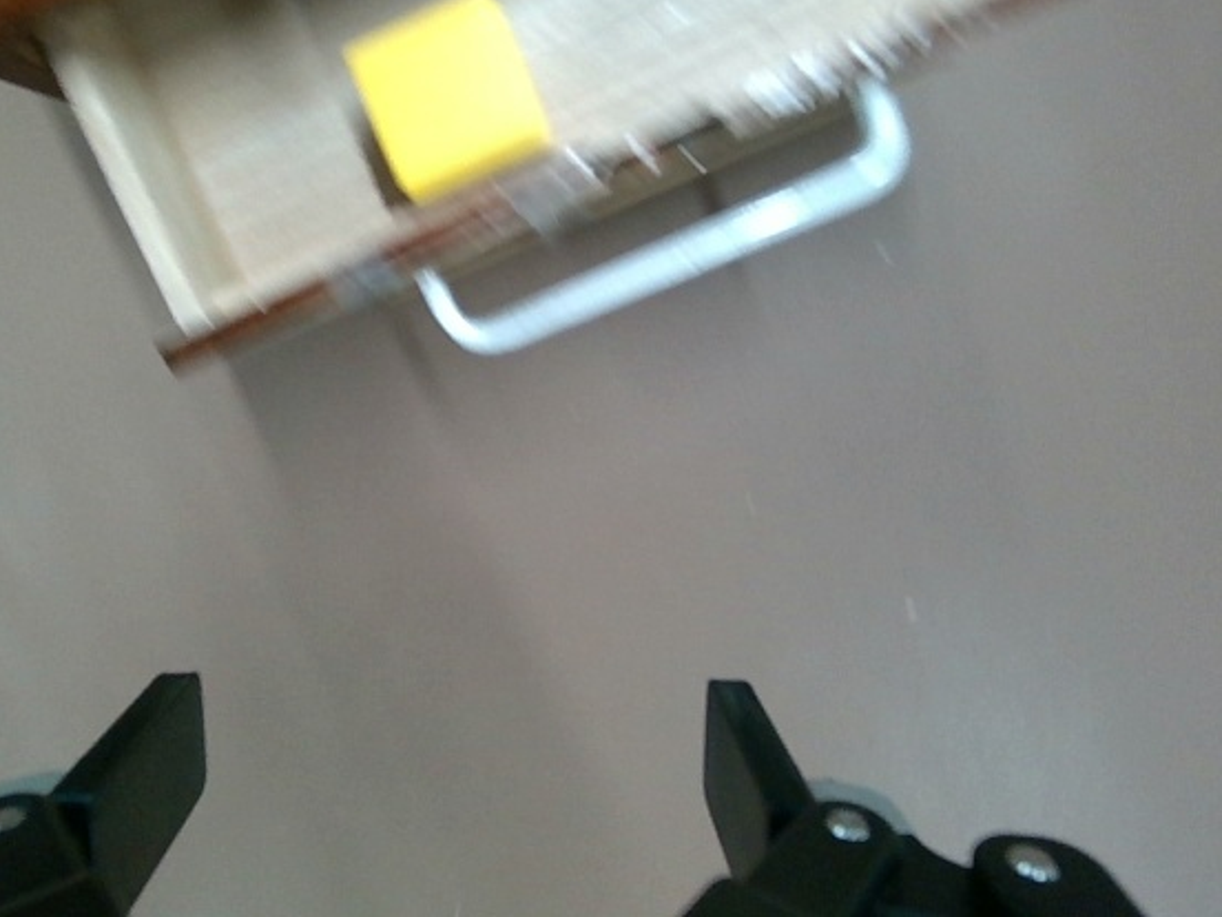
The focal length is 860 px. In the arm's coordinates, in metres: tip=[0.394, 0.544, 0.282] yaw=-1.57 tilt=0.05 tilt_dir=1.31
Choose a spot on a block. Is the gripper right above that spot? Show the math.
Block: at (448, 96)
Going straight down, the gripper lands at: (522, 446)
Error right in the image ≈ -0.015 m
Error up in the image ≈ 0.140 m
Image right, in the arm's axes = (cos(yaw), sin(yaw)) = (cos(-1.57), sin(-1.57)) = (0.001, -1.000)
Image up, in the arm's axes = (-sin(yaw), cos(yaw)) = (1.000, 0.001)
Move = error right × image right + error up × image up = -0.015 × (0.001, -1.000) + 0.140 × (1.000, 0.001) = (0.140, 0.015) m
New position = tip + move = (0.394, 0.544) + (0.140, 0.015) = (0.534, 0.559) m
Length of the move = √(0.140² + 0.015²) = 0.141 m
Lined up (within 0.02 m)? 0.141 ≥ 0.02, so no
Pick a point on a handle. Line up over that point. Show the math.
Handle: at (691, 246)
Going straight down, the gripper lands at: (522, 446)
Error right in the image ≈ 0.064 m
Error up in the image ≈ 0.094 m
Image right, in the arm's axes = (cos(yaw), sin(yaw)) = (cos(-1.57), sin(-1.57)) = (0.001, -1.000)
Image up, in the arm's axes = (-sin(yaw), cos(yaw)) = (1.000, 0.001)
Move = error right × image right + error up × image up = 0.064 × (0.001, -1.000) + 0.094 × (1.000, 0.001) = (0.094, -0.064) m
New position = tip + move = (0.394, 0.544) + (0.094, -0.064) = (0.488, 0.480) m
Length of the move = √(0.094² + (-0.064)²) = 0.114 m
Lined up before moving (within 0.02 m)? 0.114 ≥ 0.02, so no
